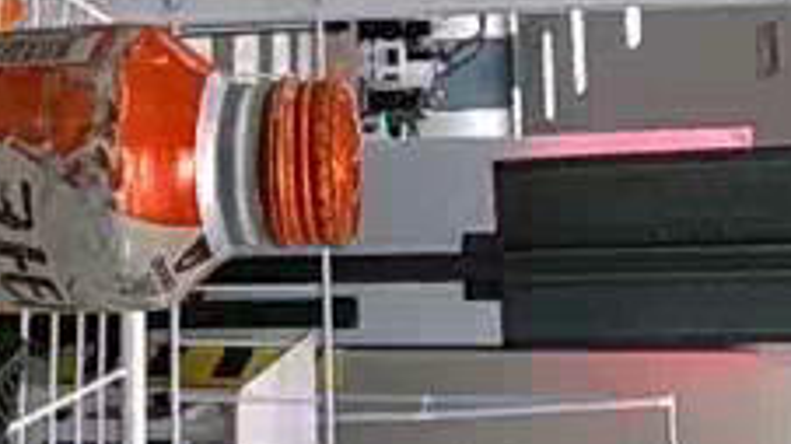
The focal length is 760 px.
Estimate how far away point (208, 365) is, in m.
1.904
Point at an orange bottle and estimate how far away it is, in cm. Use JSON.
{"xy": [26, 169], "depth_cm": 14.4}
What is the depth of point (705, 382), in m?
1.846
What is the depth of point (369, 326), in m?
1.992
